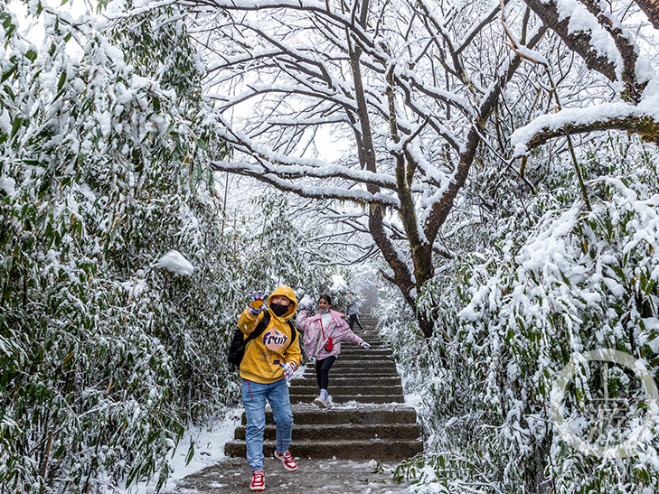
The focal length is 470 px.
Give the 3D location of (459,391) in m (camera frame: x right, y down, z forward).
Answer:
(1.08, 1.20, 3.92)

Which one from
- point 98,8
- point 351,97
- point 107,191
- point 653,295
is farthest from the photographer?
point 351,97

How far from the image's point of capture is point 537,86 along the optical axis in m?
4.71

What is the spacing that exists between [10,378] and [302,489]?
2613 millimetres

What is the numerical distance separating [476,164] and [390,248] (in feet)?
5.21

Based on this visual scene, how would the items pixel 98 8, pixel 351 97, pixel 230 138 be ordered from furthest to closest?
pixel 351 97 → pixel 230 138 → pixel 98 8

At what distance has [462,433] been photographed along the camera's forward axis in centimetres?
386

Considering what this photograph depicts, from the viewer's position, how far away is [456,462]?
3.16 metres

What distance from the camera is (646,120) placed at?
8.69 feet

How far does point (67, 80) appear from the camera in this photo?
2125 mm

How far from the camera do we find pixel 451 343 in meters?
3.78

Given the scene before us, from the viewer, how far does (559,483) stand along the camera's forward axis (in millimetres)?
2095

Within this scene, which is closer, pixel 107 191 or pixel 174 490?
pixel 107 191

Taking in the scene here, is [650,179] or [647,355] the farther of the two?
[650,179]

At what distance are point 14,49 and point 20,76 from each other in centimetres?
11

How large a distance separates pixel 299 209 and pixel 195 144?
21.6ft

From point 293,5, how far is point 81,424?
436 centimetres

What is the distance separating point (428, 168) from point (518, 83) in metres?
2.08

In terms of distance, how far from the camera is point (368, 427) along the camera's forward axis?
553 cm

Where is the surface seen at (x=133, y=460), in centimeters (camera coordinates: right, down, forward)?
(-142, 154, 345)

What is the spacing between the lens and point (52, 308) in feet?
8.31

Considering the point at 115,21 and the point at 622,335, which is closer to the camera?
the point at 622,335

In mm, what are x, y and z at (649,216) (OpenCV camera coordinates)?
(1315, -126, 1931)
